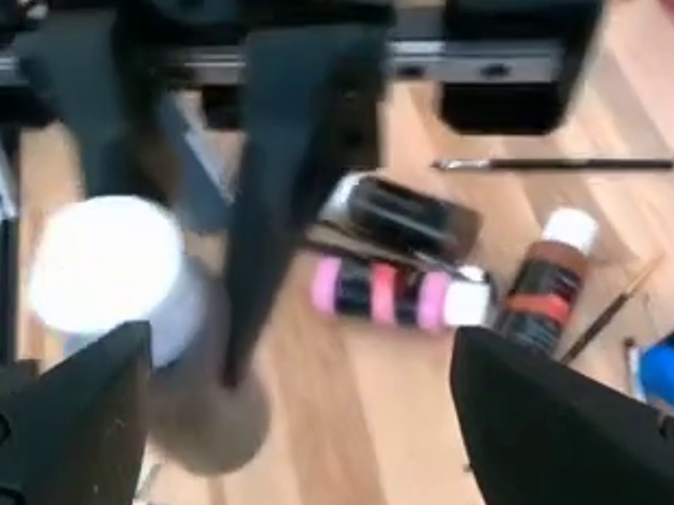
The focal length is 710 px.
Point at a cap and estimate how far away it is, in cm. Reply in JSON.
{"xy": [572, 229], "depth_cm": 38.8}
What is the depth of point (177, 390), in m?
0.134
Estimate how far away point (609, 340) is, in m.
0.383
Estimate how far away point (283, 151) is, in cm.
15.7
